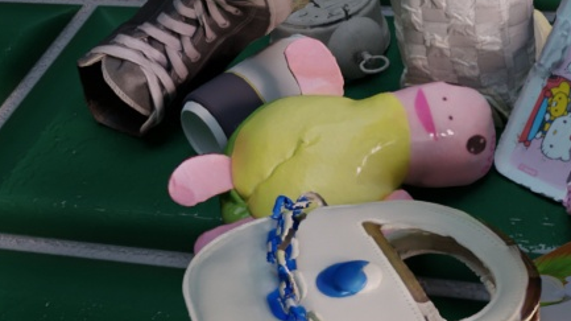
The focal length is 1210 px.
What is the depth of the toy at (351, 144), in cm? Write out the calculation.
Edge pixels: (167, 189), (492, 109)
Real size ≈ 23.4 cm
Size in pixels = sqrt((492 - 167)^2 + (189 - 109)^2) = 335 px
Depth = focal length * real size / size in pixels = 1210 * 23.4 / 335 = 84.5 cm
